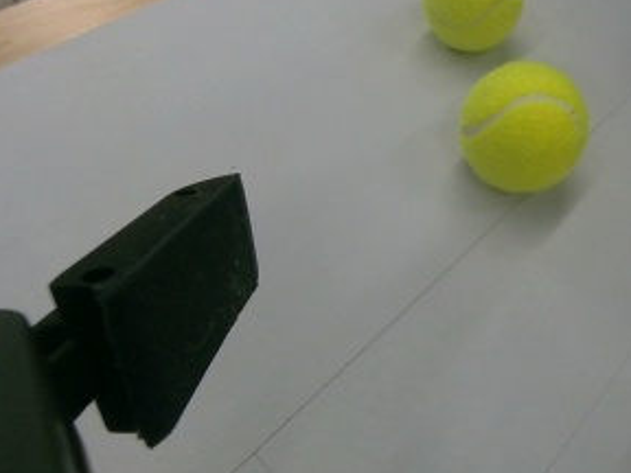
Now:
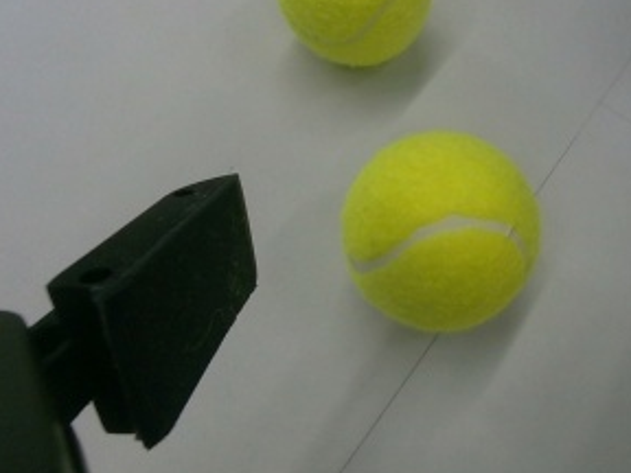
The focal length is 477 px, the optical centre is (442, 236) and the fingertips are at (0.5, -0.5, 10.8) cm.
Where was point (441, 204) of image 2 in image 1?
[530, 85]
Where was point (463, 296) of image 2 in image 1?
[538, 145]
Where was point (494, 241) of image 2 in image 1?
[560, 113]
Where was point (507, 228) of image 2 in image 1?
[568, 108]
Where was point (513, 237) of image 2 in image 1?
[572, 116]
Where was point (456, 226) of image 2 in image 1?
[537, 99]
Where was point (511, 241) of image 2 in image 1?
[571, 118]
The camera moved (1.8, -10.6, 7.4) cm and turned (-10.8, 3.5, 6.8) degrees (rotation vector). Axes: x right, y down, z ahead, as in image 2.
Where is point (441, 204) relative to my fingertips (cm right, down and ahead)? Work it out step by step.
Same point in image 1: (530, 85)
Lens distortion: small
With the camera's turn undone = (530, 85) rotated by (10.8, -3.5, -6.8) degrees = (481, -28)
Shift in y = -28 − 204 = -232 px
Pixels from centre = -28 − 236 = -264 px
Depth = (focal length × move down − pixels from centre × move ahead) / shift = (477 × (-10.6) − (-264) × 7.4) / (-232) = (-5056.2 − (-1953.6)) / (-232) = -3102.6 / (-232) = 13.4 cm
Right of the camera = (x − centre x) × depth / focal length = (441 − 442) × 13.4 / 477 = 0.0 cm
Down from the camera = (y − centre y) × depth / focal length = (204 − 236) × 13.4 / 477 = -0.9 cm
From the fingertips = (right, down, depth) − fingertips = (0.0, -0.9, 13.4) − (0.5, -0.5, 10.8) = (-0.5, -0.4, 2.6) cm
Between the fingers? no
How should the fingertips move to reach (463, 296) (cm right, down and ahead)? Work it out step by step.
Same point in image 1: (538, 145)
Lens distortion: small
With the camera's turn undone = (538, 145) rotated by (10.8, -3.5, -6.8) degrees = (495, 39)
Shift in y = 39 − 296 = -257 px
Pixels from centre = 39 − 236 = -197 px
Depth = (focal length × move down − pixels from centre × move ahead) / shift = (477 × (-10.6) − (-197) × 7.4) / (-257) = (-5056.2 − (-1457.8)) / (-257) = -3598.4 / (-257) = 14.0 cm
Right of the camera = (x − centre x) × depth / focal length = (463 − 442) × 14.0 / 477 = 0.6 cm
Down from the camera = (y − centre y) × depth / focal length = (296 − 236) × 14.0 / 477 = 1.8 cm
From the fingertips = (right, down, depth) − fingertips = (0.6, 1.8, 14.0) − (0.5, -0.5, 10.8) = (0.1, 2.3, 3.2) cm
Between the fingers? no
